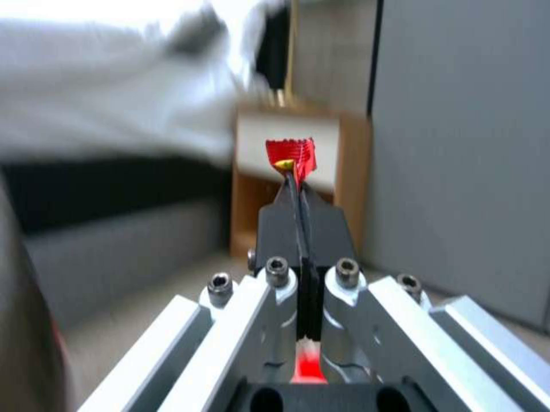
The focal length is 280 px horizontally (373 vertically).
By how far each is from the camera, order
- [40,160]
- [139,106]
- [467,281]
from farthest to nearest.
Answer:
[467,281] > [139,106] > [40,160]

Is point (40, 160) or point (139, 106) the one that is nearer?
point (40, 160)

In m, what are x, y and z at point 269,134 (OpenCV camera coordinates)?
(-0.023, -0.160, 0.886)

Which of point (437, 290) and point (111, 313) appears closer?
point (111, 313)

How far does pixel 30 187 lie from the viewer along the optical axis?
53.6cm

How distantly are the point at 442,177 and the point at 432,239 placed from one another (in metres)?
0.151

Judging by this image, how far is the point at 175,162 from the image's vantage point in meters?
0.791

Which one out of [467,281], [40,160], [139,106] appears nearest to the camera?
[40,160]

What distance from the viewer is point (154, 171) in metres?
0.743

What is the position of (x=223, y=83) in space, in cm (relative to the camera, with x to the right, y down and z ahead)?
(-17.7, -29.7, 93.1)

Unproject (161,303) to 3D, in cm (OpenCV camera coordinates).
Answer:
(-32.7, 21.6, 78.8)

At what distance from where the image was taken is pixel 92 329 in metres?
0.655

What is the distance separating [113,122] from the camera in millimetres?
641

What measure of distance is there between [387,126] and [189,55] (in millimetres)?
662

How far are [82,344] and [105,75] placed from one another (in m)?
0.451

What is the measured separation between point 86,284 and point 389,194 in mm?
902

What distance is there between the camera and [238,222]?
0.956 metres

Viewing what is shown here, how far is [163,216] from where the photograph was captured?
78.6 centimetres

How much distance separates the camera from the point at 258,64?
3.421 ft

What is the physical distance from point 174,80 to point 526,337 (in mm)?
1092

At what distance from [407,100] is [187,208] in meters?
0.752

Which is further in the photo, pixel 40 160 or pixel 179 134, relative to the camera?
pixel 179 134

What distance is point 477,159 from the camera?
0.812m
